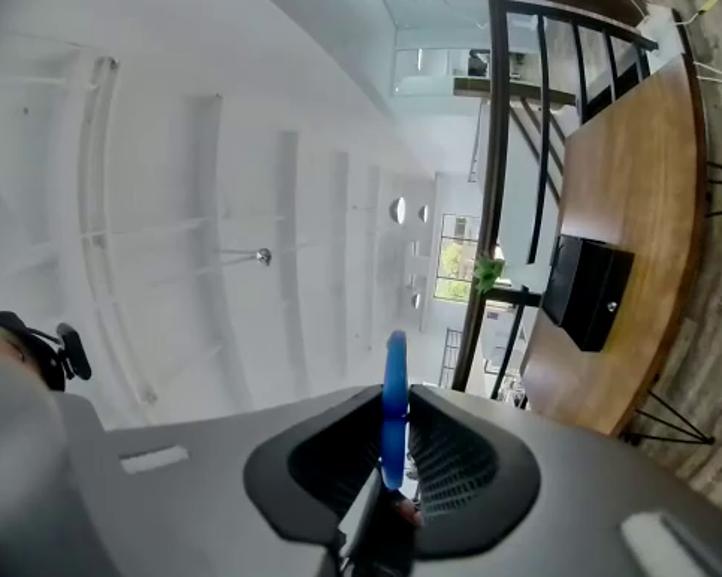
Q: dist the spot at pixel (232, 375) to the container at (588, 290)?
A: 3.85 m.
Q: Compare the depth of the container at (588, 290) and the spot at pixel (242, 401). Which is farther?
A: The spot at pixel (242, 401).
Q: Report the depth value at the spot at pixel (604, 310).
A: 0.33 m.
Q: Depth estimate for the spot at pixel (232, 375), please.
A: 3.08 m.
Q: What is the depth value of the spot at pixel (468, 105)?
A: 2.53 m.
